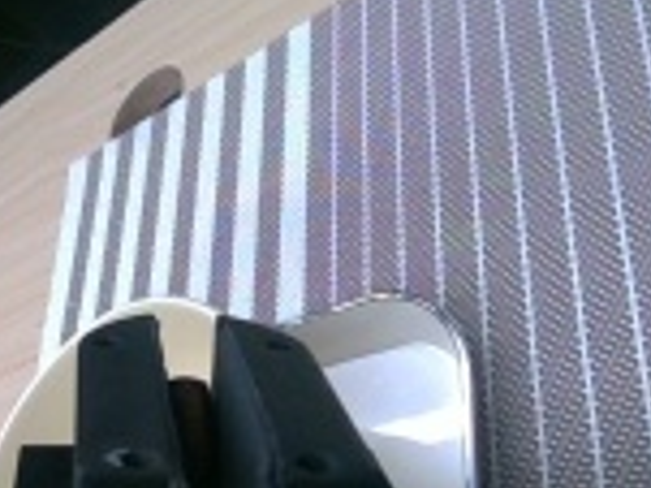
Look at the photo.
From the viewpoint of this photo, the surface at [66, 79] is 0.517 metres away.
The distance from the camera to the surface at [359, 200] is 0.330 metres.
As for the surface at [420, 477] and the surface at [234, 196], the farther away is the surface at [234, 196].
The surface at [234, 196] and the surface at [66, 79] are 0.194 metres apart.
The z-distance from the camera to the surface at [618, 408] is 0.243 metres.
